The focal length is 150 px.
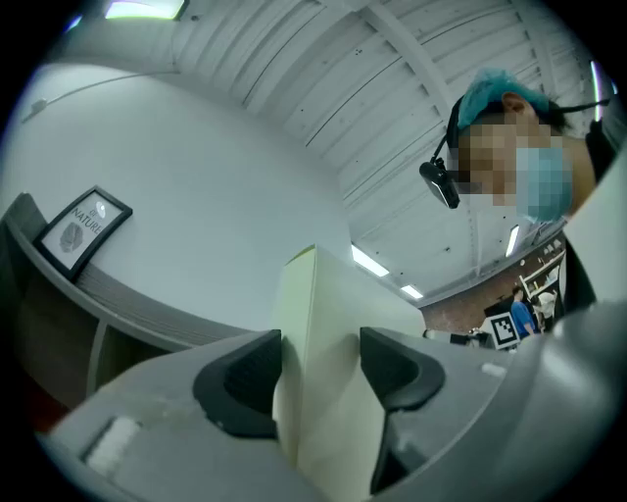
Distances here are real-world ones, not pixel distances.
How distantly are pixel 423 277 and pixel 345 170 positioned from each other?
11.213ft

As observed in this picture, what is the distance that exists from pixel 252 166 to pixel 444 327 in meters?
5.494

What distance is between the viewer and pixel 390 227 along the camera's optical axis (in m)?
2.113

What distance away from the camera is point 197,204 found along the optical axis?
0.335m

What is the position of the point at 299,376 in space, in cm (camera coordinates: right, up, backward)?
(-1.3, -8.5, -8.5)

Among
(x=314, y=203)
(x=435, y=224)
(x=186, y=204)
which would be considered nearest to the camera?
(x=186, y=204)

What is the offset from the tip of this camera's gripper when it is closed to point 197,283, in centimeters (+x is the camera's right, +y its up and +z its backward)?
(-26.7, -1.0, -15.2)

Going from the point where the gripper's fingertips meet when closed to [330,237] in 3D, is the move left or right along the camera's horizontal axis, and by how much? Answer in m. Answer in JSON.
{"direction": "right", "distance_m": 0.053}

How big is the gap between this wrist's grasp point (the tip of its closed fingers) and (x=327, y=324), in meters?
0.005

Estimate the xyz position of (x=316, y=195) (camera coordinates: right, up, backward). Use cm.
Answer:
(-0.8, 35.6, -85.9)

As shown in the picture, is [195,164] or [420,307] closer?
[195,164]

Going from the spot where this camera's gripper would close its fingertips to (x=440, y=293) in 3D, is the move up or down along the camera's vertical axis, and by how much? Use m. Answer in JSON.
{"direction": "down", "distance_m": 1.146}

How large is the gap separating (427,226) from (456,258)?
1.612m

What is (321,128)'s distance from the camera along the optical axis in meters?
1.157

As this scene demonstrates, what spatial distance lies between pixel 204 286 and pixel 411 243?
283.5cm

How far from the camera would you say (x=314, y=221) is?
27.55 inches

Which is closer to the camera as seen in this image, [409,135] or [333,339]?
[333,339]

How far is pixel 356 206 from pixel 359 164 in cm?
55.5

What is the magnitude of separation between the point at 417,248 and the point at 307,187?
2520 millimetres

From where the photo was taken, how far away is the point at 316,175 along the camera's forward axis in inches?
40.87

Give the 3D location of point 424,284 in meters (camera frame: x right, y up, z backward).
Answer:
(3.050, -0.879, -3.658)

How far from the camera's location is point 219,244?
33.8 centimetres

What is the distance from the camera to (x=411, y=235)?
2.211 m

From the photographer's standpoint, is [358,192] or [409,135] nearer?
[409,135]

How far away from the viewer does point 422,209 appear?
1.802 meters

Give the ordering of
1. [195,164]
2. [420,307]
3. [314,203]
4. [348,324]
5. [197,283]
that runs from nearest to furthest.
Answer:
[348,324], [197,283], [195,164], [314,203], [420,307]

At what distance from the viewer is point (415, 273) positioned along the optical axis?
3.123 metres
